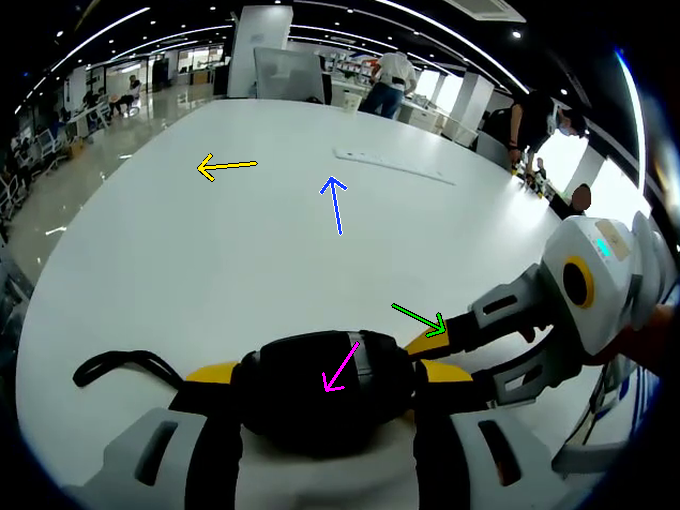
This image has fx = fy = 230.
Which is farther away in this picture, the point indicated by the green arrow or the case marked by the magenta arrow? point indicated by the green arrow
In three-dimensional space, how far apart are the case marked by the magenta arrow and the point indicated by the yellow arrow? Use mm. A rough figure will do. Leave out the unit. 391
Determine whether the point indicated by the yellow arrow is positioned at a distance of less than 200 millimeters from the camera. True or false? false
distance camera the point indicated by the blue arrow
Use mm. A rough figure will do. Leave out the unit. 357
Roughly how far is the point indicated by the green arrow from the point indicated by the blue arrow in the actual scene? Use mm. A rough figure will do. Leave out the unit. 292
